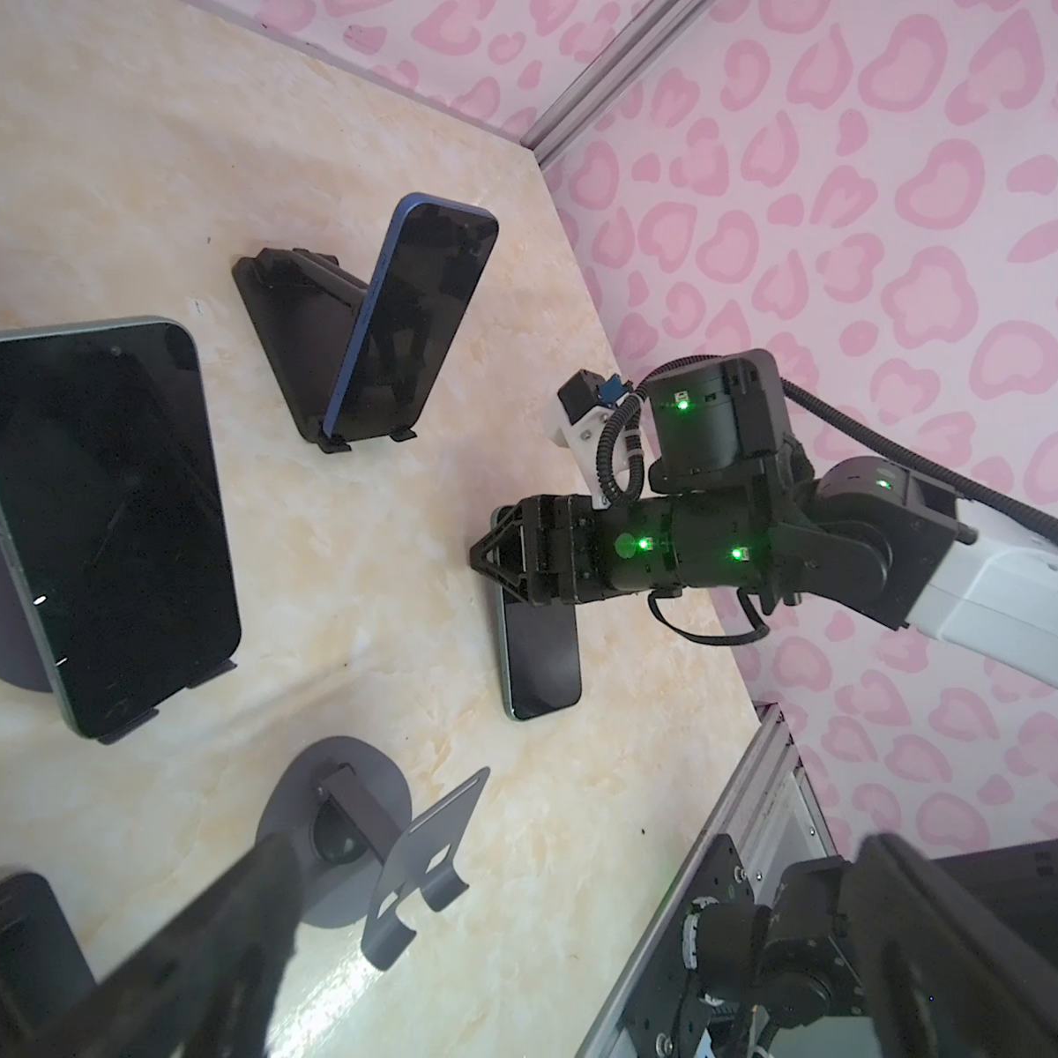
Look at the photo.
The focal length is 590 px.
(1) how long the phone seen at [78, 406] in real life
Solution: It's about 14.3 cm long.
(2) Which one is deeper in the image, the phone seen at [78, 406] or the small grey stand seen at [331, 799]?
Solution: The small grey stand is more distant.
